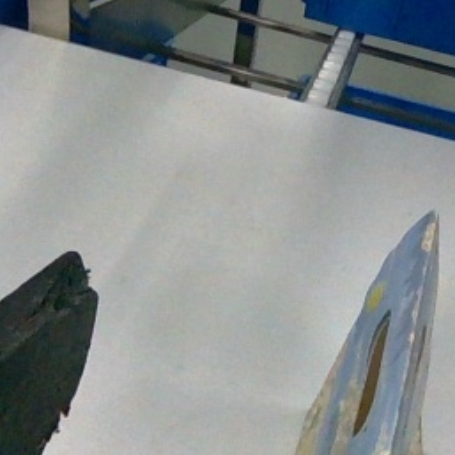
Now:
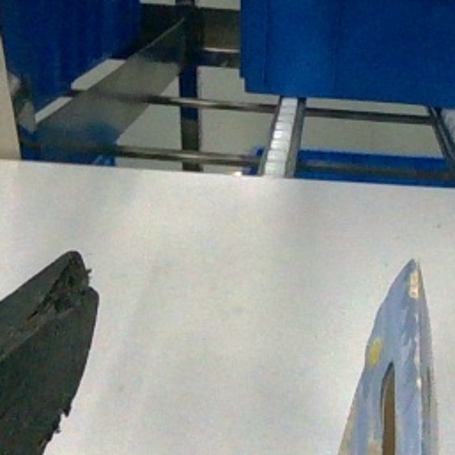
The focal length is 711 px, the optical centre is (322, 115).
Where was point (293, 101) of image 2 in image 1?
[349, 35]
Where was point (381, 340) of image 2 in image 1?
[384, 286]
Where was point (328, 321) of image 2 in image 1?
[339, 257]
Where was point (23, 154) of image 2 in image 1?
[73, 37]
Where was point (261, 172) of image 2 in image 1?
[303, 99]
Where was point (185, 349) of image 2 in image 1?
[193, 256]
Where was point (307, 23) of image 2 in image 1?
out of view
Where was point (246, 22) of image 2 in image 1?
out of view
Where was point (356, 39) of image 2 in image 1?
out of view
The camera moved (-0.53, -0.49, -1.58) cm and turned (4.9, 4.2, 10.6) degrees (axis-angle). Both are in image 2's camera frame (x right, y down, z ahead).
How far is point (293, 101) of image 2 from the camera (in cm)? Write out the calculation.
In image 1: (349, 35)
Lens distortion: small
With the camera's turn undone = (349, 35) rotated by (-4.9, -4.2, -10.6) degrees = (288, 97)
Disparity in x = 288 - 293 = -5 px, too small to triangulate
Depth by eye ≈ 100.6 cm
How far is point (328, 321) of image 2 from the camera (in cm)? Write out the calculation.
In image 1: (339, 257)
Lens distortion: small
With the camera's turn undone = (339, 257) rotated by (-4.9, -4.2, -10.6) degrees = (319, 320)
Disparity in x = 319 - 328 = -9 px, too small to triangulate
Depth by eye ≈ 46.1 cm
